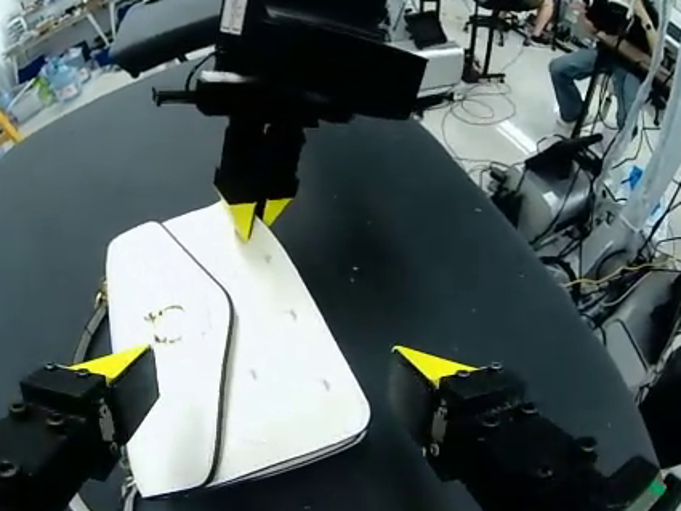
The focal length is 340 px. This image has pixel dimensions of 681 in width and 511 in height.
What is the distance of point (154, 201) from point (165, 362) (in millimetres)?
212

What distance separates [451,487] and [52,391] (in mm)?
219

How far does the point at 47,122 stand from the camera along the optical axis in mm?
2377

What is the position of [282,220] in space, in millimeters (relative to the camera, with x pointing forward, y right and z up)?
(299, -51, 32)

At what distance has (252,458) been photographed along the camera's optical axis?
0.150 meters

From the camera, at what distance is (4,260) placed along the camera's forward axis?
0.273 m

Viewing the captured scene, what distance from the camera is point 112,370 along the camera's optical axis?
0.079 m

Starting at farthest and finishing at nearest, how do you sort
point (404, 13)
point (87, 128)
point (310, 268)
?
1. point (404, 13)
2. point (87, 128)
3. point (310, 268)

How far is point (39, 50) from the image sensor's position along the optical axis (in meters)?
2.494

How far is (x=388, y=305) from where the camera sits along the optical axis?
25.1 cm

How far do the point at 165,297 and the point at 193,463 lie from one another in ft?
0.366

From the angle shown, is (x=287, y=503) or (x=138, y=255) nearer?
(x=287, y=503)

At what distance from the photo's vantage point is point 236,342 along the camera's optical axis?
19.2 centimetres

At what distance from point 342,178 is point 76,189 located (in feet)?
1.139

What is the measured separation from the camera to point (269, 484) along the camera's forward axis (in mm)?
175

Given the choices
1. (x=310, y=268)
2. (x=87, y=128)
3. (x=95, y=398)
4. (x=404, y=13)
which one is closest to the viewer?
(x=95, y=398)

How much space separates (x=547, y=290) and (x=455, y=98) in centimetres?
198.1

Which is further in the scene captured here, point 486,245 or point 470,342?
point 486,245

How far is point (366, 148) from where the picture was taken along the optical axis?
1.164 feet

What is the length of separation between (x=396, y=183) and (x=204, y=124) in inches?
10.56

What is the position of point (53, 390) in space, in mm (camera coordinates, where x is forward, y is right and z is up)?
(53, -64, -34)

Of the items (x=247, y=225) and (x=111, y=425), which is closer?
(x=111, y=425)

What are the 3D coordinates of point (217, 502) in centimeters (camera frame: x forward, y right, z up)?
(16.4, -6.8, -16.0)
